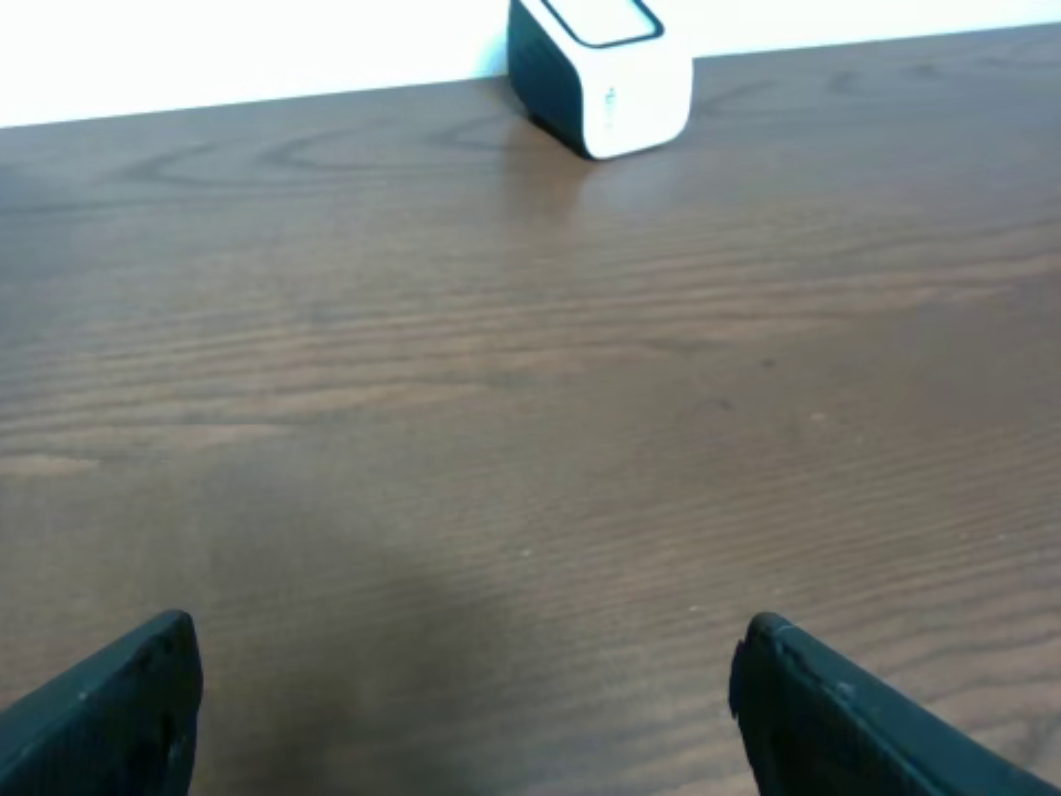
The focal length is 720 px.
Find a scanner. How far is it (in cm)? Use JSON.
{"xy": [602, 71], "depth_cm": 43.0}
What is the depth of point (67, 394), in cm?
31.2
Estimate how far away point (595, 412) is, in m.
0.306
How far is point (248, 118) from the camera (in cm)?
51.5
